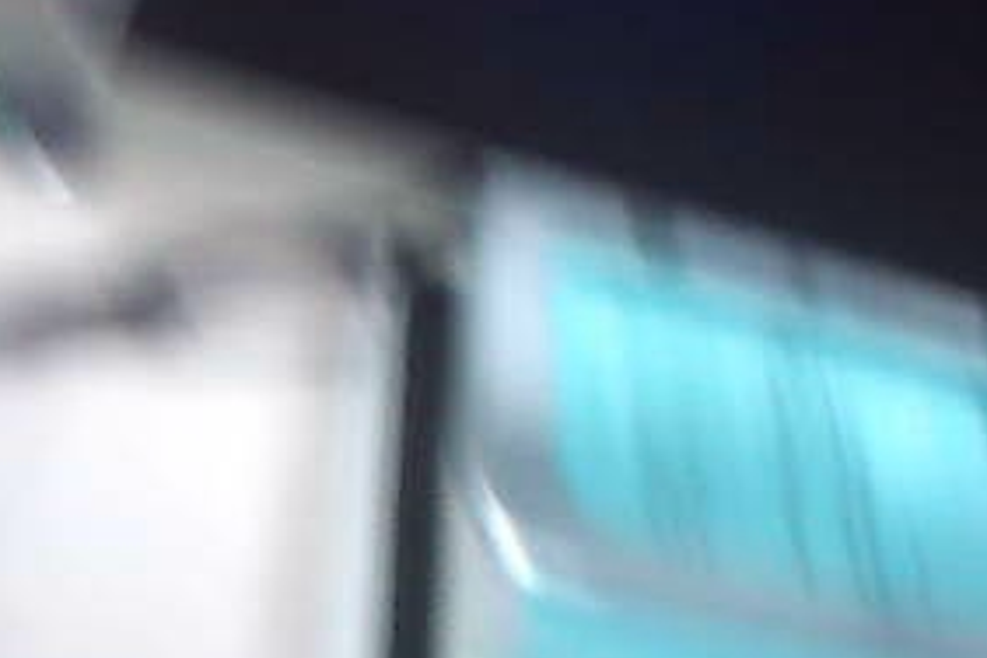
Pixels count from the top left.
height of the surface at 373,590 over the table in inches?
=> 1.8
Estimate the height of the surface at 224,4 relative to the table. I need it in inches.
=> 7.6
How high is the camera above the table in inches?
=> 15.0
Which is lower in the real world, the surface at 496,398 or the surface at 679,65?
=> surface at 496,398
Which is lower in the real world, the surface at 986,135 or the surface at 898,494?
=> surface at 898,494
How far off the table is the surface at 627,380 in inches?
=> 3.9
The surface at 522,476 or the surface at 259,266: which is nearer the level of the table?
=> surface at 259,266
